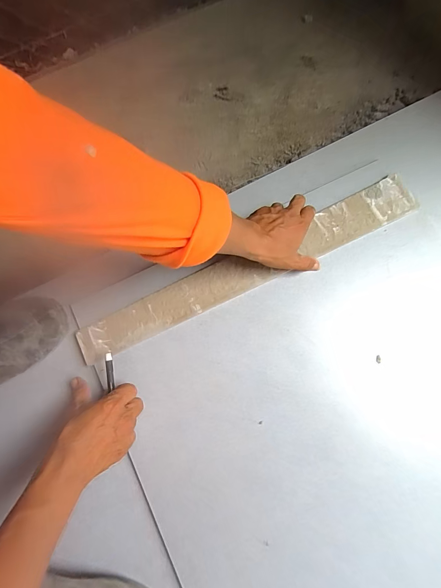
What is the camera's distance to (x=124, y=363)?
48.3 centimetres

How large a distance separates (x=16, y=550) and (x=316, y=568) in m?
0.38

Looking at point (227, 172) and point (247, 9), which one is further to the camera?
point (247, 9)

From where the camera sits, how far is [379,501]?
0.43m

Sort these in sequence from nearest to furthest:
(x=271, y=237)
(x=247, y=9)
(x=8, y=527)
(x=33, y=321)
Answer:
(x=8, y=527) < (x=271, y=237) < (x=33, y=321) < (x=247, y=9)

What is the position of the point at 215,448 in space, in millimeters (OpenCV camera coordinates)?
(-7, 227, 456)

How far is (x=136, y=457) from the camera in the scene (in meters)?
0.45

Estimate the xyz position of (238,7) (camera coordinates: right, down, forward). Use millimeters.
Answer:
(42, -659, 711)

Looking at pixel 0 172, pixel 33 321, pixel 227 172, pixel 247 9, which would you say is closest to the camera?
pixel 0 172

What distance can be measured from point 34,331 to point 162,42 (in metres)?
0.69

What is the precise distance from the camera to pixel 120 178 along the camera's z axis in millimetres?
215

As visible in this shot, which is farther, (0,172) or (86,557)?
(86,557)

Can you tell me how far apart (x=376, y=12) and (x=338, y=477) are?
923mm

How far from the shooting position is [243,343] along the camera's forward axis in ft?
1.59

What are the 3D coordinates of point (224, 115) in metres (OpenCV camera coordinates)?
(0.008, -0.370, 0.642)

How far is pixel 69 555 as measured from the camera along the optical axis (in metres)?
0.43

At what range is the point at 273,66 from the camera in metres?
0.66

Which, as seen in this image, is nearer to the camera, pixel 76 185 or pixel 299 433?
pixel 76 185

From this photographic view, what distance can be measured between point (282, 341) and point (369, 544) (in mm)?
297

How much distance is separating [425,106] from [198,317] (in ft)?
1.93

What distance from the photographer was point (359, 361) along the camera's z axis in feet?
1.56

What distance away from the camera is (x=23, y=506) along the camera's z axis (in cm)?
29.3

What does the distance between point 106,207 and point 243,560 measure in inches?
19.38
